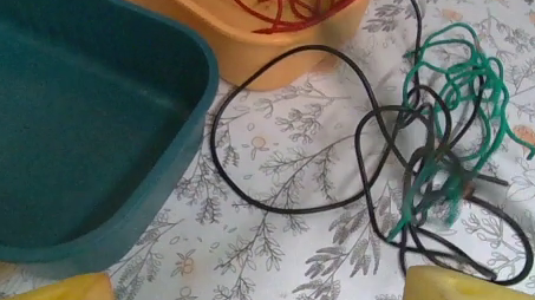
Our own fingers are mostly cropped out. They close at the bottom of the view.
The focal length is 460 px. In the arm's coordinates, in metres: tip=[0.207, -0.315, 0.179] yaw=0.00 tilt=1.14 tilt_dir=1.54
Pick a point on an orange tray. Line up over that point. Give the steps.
Orange tray: pixel (258, 54)
Going straight down, the gripper lands: below the image
Gap right in the image ≈ 0.010 m
Gap up in the image ≈ 0.187 m
Image right, in the arm's axes = (cos(yaw), sin(yaw)) = (cos(0.00), sin(0.00)) = (1.000, 0.000)
Image up, in the arm's axes = (-sin(yaw), cos(yaw)) = (0.000, 1.000)
Move = gap right × image right + gap up × image up = 0.010 × (1.000, 0.000) + 0.187 × (0.000, 1.000) = (0.010, 0.187) m
New position = tip + move = (0.207, -0.315) + (0.010, 0.187) = (0.217, -0.128) m
Distance to move = √(0.010² + 0.187²) = 0.187 m
Already lined up (within 0.02 m)? 0.187 ≥ 0.02, so no
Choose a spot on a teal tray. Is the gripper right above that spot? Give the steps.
Teal tray: pixel (21, 113)
Going straight down, the gripper lands: below the image
Gap right in the image ≈ -0.148 m
Gap up in the image ≈ 0.170 m
Image right, in the arm's axes = (cos(yaw), sin(yaw)) = (cos(0.00), sin(0.00)) = (1.000, 0.000)
Image up, in the arm's axes = (-sin(yaw), cos(yaw)) = (0.000, 1.000)
Move = gap right × image right + gap up × image up = -0.148 × (1.000, 0.000) + 0.170 × (0.000, 1.000) = (-0.148, 0.170) m
New position = tip + move = (0.207, -0.315) + (-0.148, 0.170) = (0.059, -0.145) m
Distance to move = √((-0.148)² + 0.170²) = 0.225 m
Lined up (within 0.02 m)? 0.225 ≥ 0.02, so no
